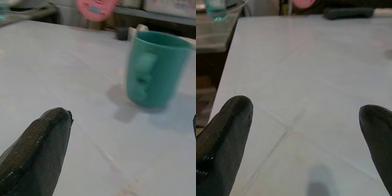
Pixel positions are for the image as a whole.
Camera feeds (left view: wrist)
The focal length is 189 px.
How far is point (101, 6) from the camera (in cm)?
60.9
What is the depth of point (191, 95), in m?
0.339
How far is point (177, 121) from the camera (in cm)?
26.2
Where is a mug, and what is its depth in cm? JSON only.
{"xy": [155, 68], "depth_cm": 23.0}
